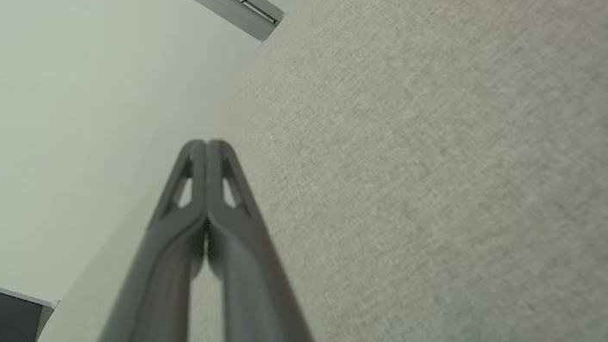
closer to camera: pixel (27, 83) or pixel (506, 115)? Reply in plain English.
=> Pixel (506, 115), by the look of it.
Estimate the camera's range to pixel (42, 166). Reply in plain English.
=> About 807 mm from the camera.
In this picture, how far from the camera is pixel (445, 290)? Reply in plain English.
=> 174 mm, roughly.
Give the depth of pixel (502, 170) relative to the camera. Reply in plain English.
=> 175 mm, roughly.
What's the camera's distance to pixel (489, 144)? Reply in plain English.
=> Somewhere near 182 mm.
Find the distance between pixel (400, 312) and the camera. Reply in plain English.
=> About 183 mm from the camera.
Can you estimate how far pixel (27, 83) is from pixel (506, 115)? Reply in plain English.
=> They're about 770 mm apart.
